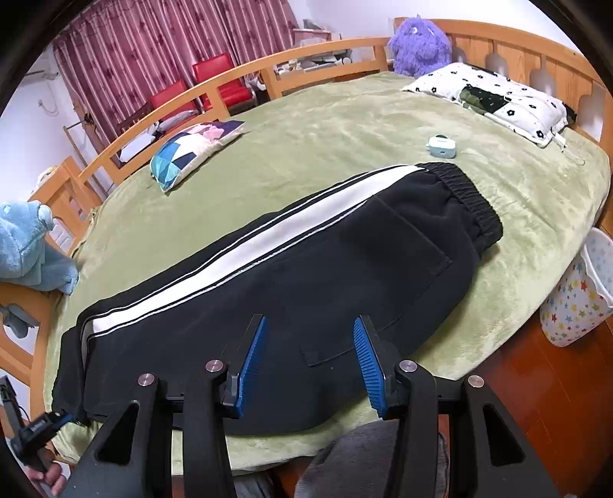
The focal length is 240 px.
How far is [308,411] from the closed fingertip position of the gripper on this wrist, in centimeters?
11.3

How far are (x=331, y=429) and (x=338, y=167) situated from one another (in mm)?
435

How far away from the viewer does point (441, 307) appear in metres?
0.187

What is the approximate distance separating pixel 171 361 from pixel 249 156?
1.815 feet

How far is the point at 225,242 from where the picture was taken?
0.331 metres

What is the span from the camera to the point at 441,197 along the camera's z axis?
0.234 metres

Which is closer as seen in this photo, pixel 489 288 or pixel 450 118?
pixel 489 288

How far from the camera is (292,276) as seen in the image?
273 mm

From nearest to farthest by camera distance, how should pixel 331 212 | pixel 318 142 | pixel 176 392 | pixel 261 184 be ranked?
pixel 176 392
pixel 331 212
pixel 261 184
pixel 318 142

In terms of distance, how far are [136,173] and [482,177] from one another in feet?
4.381

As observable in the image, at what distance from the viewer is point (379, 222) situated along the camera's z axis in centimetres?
26.1

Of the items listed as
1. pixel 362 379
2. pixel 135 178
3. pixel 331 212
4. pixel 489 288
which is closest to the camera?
pixel 362 379

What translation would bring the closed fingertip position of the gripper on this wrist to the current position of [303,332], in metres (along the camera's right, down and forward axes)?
(-0.009, 0.034, 0.099)

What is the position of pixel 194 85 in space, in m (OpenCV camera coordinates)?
(-1.080, -1.636, 1.534)

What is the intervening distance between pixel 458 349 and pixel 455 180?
199mm

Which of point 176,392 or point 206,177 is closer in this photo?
point 176,392

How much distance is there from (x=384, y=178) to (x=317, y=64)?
6.719 feet

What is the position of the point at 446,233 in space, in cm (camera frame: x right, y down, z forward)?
(13.5, -2.8, 20.7)

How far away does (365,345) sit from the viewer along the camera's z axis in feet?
0.322

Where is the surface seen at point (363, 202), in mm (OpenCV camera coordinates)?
(70, -78, 300)

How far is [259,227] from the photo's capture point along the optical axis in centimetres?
32.1

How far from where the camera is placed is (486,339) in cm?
19.2

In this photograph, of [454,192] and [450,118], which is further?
[450,118]

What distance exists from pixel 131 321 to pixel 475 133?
845 mm

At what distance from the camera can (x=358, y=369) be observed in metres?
0.195

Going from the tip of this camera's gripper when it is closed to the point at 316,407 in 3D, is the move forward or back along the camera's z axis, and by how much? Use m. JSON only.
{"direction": "forward", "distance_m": 0.055}

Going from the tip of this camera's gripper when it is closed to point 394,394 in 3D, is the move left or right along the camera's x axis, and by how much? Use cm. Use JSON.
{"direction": "right", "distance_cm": 2.7}
